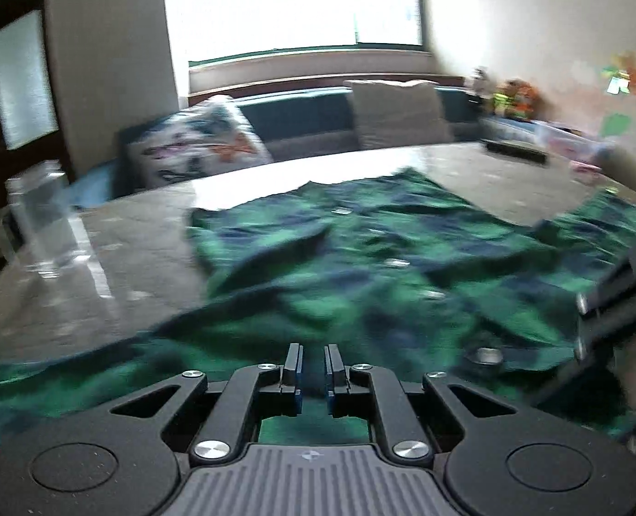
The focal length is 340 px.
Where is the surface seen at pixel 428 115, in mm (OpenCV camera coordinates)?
(683, -887, 1912)

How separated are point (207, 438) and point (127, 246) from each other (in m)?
0.430

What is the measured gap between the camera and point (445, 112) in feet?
6.677

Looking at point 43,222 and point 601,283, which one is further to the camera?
point 43,222

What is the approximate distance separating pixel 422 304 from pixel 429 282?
4.2 centimetres

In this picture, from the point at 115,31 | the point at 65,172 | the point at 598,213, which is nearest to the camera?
the point at 598,213

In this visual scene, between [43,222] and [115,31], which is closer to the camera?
[43,222]

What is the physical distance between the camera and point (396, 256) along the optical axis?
33.4 centimetres

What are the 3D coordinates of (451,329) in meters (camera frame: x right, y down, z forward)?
(0.096, 0.050, 0.228)

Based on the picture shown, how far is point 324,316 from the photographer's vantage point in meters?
0.248

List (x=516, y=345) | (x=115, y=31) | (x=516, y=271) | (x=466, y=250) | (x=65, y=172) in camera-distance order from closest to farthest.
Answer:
(x=516, y=345) → (x=516, y=271) → (x=466, y=250) → (x=115, y=31) → (x=65, y=172)

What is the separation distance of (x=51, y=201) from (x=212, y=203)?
0.251 meters

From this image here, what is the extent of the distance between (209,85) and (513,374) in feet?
8.873

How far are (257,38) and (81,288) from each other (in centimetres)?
271.0

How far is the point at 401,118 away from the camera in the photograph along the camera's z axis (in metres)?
1.898

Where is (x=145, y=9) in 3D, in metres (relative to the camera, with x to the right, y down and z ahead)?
(-1.006, -1.485, 1.423)

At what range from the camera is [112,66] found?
5.041 feet

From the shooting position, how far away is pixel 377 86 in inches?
72.32

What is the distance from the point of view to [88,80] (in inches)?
59.81

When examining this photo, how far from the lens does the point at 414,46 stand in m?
2.622

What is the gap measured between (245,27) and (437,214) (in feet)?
8.777

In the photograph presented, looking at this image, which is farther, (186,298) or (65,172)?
(65,172)

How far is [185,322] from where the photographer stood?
24.1cm
